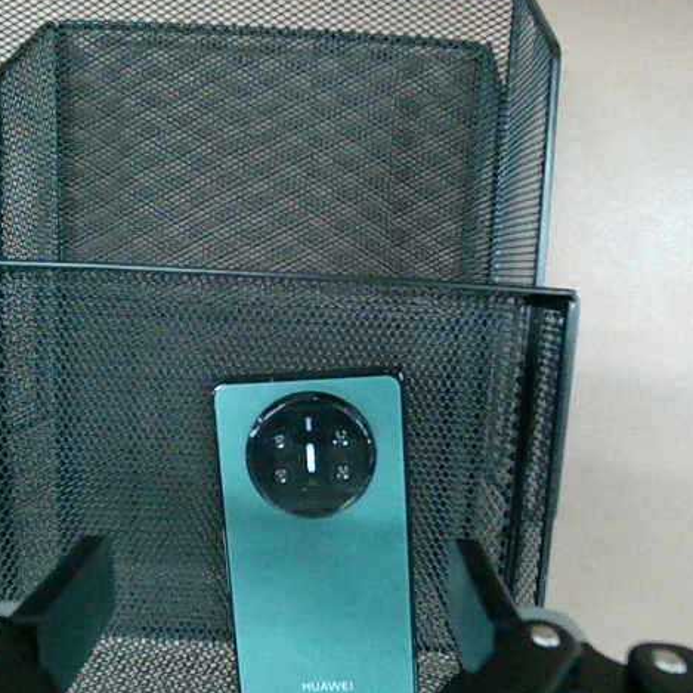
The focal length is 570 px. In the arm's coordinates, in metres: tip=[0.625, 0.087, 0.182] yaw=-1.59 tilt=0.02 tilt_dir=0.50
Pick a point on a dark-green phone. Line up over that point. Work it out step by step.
Dark-green phone: pixel (313, 550)
Spot straight below the gripper: (294, 496)
Error right in the picture ≈ 0.007 m
Error up in the picture ≈ -0.022 m
Picture right, in the arm's axes = (cos(yaw), sin(yaw)) = (cos(-1.59), sin(-1.59)) = (-0.019, -1.000)
Picture up, in the arm's axes = (-sin(yaw), cos(yaw)) = (1.000, -0.019)
Move = error right · picture right + error up · picture up = 0.007 · (-0.019, -1.000) + (-0.022) · (1.000, -0.019) = (-0.022, -0.007) m
Goal = tip + move = (0.625, 0.087) + (-0.022, -0.007) = (0.603, 0.080) m
Length of the move = √((-0.022)² + (-0.007)²) = 0.023 m
Already lined up (within 0.02 m)? 0.023 ≥ 0.02, so no
